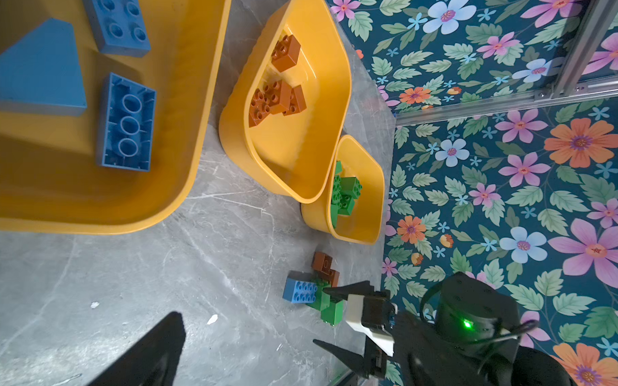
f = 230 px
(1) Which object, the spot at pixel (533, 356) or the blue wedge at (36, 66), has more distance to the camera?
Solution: the spot at pixel (533, 356)
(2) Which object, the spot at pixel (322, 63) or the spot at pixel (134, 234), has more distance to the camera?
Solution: the spot at pixel (322, 63)
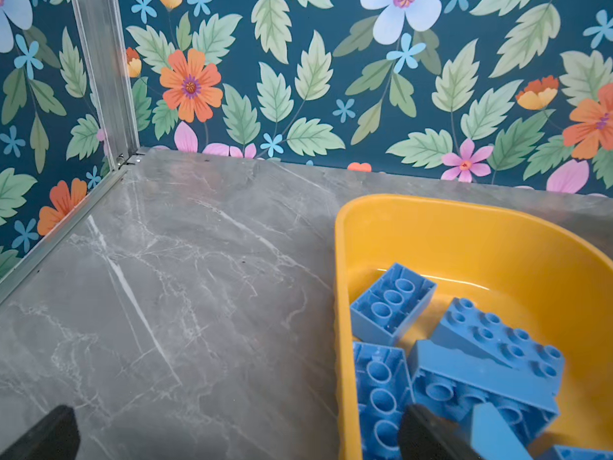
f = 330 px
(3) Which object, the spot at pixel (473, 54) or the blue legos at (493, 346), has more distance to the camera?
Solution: the spot at pixel (473, 54)
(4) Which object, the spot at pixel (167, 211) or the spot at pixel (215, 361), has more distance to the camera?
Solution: the spot at pixel (167, 211)
